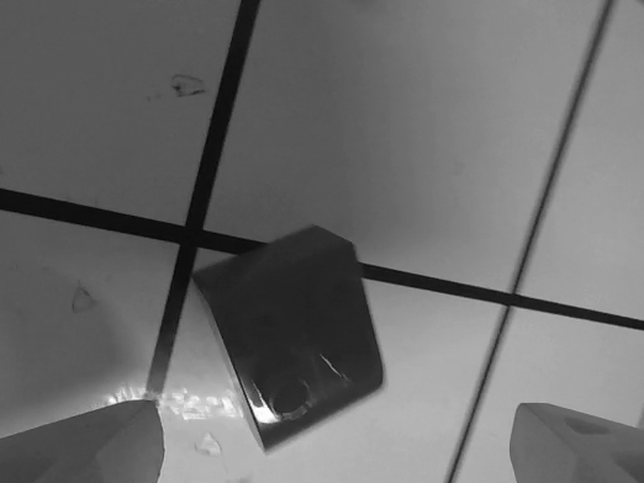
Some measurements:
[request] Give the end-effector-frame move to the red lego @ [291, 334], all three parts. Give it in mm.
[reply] left: 9 mm; up: 13 mm; forward: 11 mm
